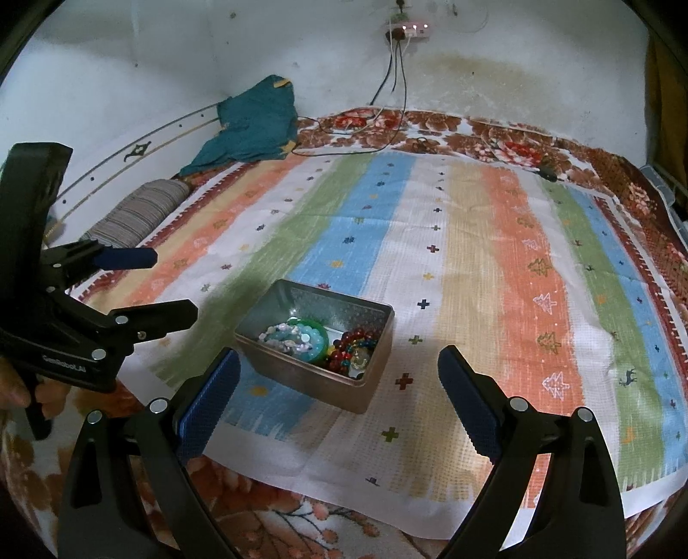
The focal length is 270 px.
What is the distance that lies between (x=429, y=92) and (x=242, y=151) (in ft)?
2.529

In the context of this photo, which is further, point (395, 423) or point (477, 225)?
point (477, 225)

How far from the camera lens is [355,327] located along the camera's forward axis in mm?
300

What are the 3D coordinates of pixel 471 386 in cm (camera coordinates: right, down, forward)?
(4.7, 3.9, 8.3)

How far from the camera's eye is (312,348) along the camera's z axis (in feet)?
0.990

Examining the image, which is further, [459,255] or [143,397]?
[459,255]

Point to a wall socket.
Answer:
(408,30)

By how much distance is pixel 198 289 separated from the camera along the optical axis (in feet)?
1.292

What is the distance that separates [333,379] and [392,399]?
78 mm

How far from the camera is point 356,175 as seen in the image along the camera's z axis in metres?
0.641

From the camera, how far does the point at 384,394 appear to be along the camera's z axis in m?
0.249

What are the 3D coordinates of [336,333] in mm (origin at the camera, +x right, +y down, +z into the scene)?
(-8, 63, 316)

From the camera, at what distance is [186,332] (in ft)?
1.074

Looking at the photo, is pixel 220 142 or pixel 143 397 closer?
pixel 143 397

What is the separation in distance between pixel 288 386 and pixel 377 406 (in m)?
0.095

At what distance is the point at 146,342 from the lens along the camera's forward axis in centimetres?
30.9

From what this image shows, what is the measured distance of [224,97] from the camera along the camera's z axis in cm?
106.1

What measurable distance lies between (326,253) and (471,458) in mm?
358
